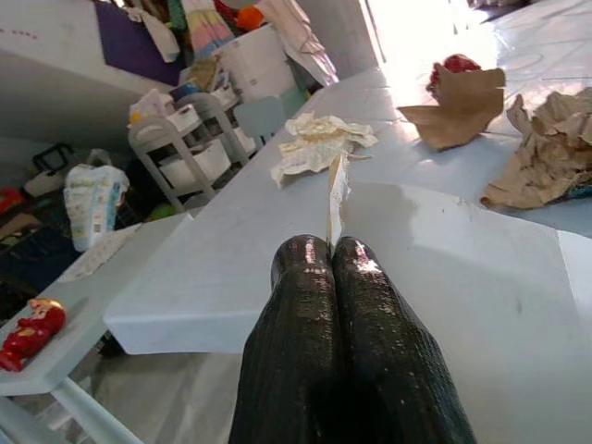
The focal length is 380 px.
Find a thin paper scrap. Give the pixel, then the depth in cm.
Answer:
[338,194], 10.2 cm

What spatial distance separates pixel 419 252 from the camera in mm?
116

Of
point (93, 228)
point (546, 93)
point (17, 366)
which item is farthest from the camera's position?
point (93, 228)

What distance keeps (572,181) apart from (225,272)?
0.240 metres

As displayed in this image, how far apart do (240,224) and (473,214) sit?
0.919ft

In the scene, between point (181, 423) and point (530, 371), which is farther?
point (181, 423)

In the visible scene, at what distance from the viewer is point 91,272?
1.291m

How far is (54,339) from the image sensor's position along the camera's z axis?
975 millimetres

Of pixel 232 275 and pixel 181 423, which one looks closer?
pixel 232 275

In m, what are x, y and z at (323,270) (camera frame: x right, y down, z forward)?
(0.005, 0.010, 0.074)

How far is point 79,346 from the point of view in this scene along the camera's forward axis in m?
0.914

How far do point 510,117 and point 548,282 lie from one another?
0.750 ft

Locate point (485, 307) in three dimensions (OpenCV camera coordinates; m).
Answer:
(0.047, 0.022, 0.094)

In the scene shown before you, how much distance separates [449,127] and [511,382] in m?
0.308

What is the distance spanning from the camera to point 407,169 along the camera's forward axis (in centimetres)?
33.5

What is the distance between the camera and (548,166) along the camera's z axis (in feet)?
0.723

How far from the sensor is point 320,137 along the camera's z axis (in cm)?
43.2

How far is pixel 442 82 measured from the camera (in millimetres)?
354
